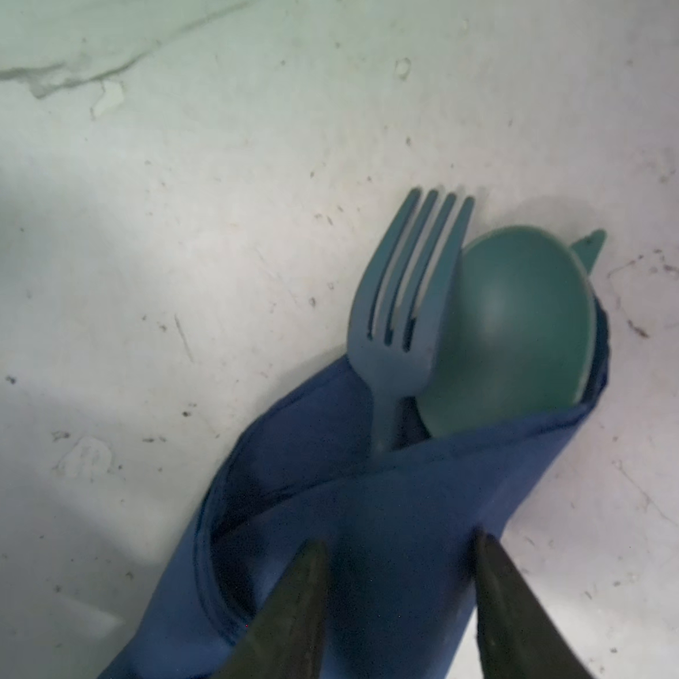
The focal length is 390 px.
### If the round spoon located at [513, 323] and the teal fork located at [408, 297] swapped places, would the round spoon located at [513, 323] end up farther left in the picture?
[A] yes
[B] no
A

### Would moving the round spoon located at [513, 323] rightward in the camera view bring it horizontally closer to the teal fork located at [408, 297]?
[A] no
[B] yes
A

